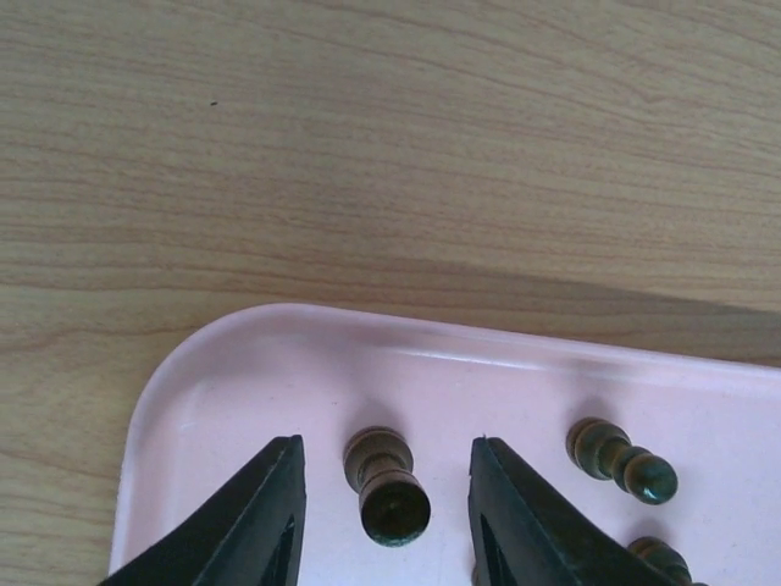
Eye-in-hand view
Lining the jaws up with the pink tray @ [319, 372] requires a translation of 1.7 centimeters left and 0.5 centimeters up.
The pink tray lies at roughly 11.7 centimeters from the camera.
